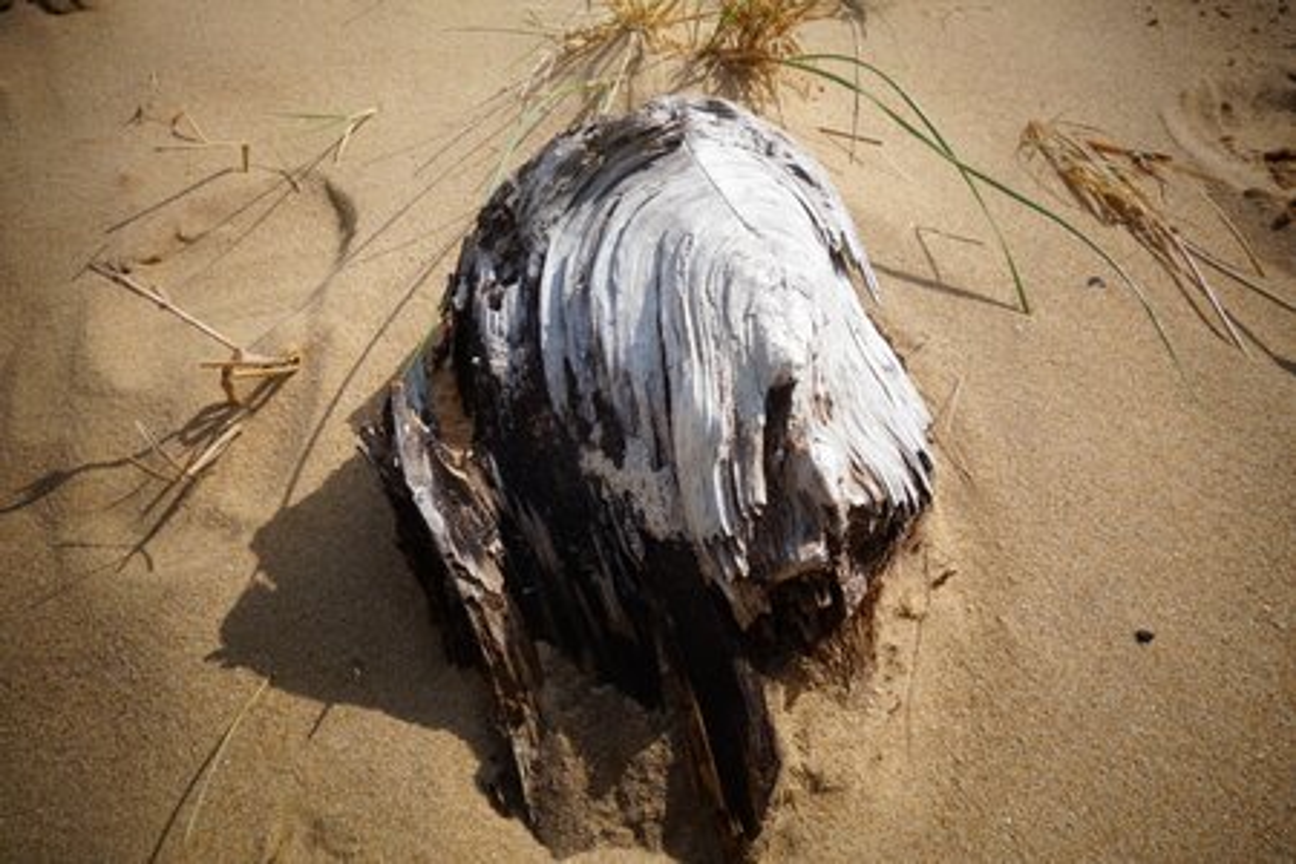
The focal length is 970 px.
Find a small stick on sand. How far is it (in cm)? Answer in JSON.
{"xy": [226, 367], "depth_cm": 55.8}
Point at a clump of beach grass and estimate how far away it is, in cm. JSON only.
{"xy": [1139, 205], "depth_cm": 64.4}
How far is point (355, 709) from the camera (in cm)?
47.2
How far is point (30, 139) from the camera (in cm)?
72.1
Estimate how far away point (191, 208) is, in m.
0.669
